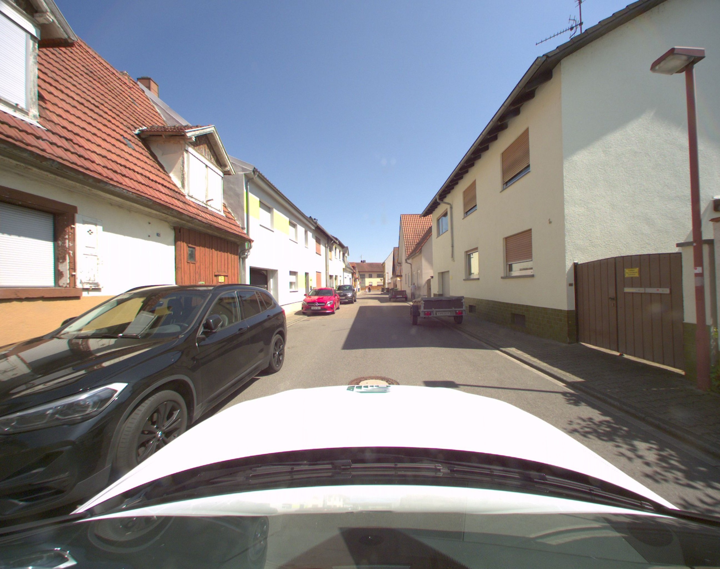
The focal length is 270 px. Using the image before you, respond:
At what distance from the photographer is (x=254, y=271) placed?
1293 centimetres

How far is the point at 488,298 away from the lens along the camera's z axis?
10.0m

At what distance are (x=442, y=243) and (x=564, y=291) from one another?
34.0 ft

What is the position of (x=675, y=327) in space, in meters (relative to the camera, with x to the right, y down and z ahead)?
(4.59, 0.65, 3.99)

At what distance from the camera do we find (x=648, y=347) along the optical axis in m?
4.49

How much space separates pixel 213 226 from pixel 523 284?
9035 mm

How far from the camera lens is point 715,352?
136 inches

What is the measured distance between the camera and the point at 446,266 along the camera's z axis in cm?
1539

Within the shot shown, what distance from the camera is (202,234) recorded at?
7.90 m

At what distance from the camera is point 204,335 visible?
296 centimetres

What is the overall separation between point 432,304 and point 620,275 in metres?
4.83

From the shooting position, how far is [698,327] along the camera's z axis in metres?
3.51

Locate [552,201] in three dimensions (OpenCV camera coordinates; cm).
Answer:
(450, -193, 647)

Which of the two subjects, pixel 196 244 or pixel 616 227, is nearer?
pixel 616 227

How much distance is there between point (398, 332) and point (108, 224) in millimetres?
7267

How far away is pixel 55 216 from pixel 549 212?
983 cm

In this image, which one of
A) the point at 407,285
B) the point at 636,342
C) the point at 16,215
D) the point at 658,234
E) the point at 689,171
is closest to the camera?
the point at 689,171

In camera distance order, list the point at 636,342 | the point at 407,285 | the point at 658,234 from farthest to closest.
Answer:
the point at 407,285 → the point at 658,234 → the point at 636,342

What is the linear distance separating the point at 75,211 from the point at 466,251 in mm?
12416

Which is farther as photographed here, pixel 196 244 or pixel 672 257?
pixel 196 244

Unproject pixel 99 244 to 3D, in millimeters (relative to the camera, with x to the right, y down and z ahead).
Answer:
(-4785, -684, 4855)

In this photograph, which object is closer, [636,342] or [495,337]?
[636,342]

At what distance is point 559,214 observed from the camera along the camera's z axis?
6.23 meters
